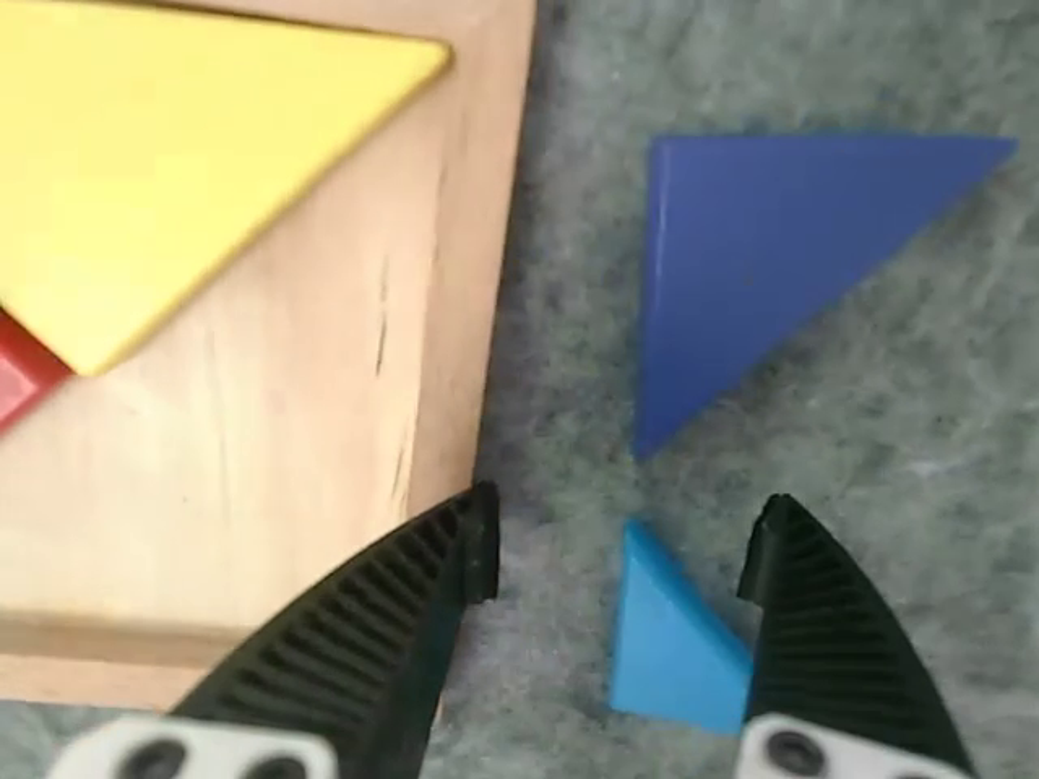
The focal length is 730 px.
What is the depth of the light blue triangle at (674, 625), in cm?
14.0
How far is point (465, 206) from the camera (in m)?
0.11
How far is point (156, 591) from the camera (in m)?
0.14
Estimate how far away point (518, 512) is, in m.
0.13
